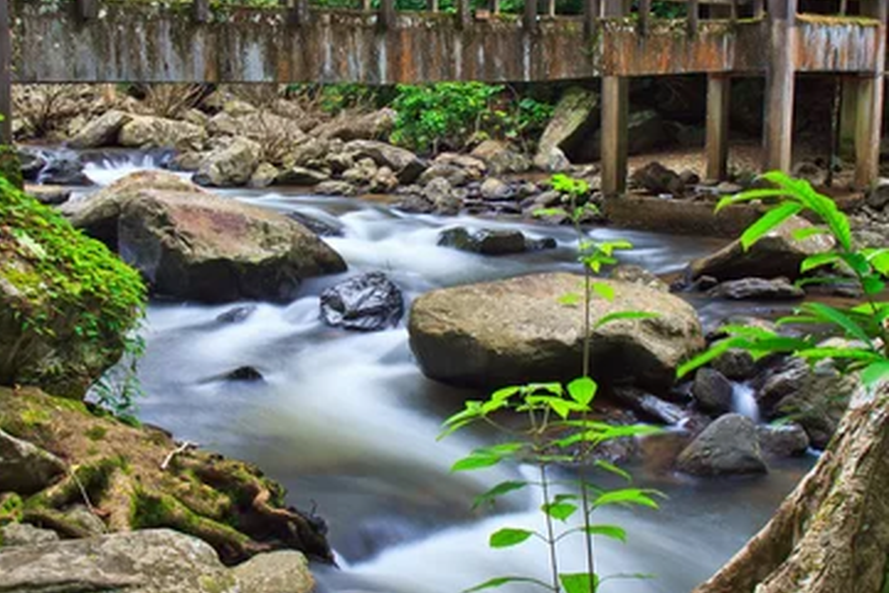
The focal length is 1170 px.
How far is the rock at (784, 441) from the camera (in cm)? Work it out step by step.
Endpoints: (760, 441), (810, 442)
Actual size: about 35.6 cm
Size in pixels = sqrt((810 - 760)^2 + (442 - 441)^2) = 50 px
Depth = focal length * actual size / size in pixels = 1170 * 35.6 / 50 = 833.0 cm
